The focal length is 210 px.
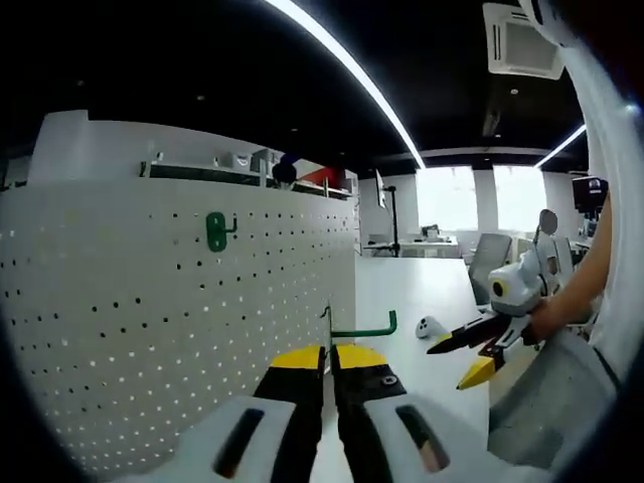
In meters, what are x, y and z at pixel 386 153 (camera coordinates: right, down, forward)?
(1.452, -2.167, 4.502)

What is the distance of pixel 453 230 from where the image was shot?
15.441ft

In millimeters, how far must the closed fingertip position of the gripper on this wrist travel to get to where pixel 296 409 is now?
73

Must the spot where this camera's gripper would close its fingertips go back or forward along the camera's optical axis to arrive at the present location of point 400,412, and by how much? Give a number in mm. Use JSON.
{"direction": "back", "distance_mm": 77}

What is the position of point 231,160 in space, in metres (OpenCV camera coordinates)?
(-1.181, -1.089, 2.371)

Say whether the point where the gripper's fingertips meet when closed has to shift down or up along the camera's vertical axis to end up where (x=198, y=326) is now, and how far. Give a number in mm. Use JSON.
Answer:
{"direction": "down", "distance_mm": 39}

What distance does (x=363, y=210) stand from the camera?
207.35 inches

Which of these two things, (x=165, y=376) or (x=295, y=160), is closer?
(x=165, y=376)

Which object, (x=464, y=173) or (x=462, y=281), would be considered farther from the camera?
(x=464, y=173)

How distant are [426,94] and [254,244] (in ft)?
11.222

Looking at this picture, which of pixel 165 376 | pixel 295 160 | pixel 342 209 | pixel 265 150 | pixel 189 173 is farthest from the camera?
pixel 295 160

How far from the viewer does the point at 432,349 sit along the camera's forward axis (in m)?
0.272

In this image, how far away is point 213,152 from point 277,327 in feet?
9.894

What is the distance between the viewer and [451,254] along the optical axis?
310.2cm

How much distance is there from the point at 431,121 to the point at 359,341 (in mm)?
4013

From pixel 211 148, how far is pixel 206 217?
9.854 feet

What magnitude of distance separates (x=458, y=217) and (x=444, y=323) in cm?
515.2

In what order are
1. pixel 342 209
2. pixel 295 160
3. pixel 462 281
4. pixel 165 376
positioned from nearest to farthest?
pixel 165 376
pixel 342 209
pixel 462 281
pixel 295 160

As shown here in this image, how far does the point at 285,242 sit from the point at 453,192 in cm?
567.0

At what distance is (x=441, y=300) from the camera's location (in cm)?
77.7

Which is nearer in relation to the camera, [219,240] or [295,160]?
[219,240]

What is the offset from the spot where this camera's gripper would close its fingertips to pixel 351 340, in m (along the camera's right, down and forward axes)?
(0.072, 0.194, 0.386)

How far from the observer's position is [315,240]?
378 millimetres

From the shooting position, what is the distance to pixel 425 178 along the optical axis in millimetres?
4961

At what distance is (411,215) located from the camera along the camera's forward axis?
16.669 feet

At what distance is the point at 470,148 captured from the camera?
142.75 inches

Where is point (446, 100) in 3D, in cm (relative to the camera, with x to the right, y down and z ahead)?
(189.9, -228.2, 233.4)
